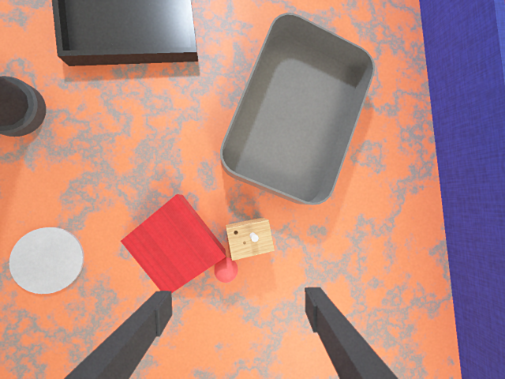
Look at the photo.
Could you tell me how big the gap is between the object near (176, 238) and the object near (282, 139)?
0.083 meters
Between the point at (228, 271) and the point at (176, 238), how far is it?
0.097 meters
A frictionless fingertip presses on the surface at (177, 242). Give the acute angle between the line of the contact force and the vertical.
23 degrees
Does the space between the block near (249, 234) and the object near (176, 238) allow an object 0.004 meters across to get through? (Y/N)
Y
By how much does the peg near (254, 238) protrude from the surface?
0.022 meters
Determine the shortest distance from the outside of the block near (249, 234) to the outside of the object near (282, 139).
0.046 meters
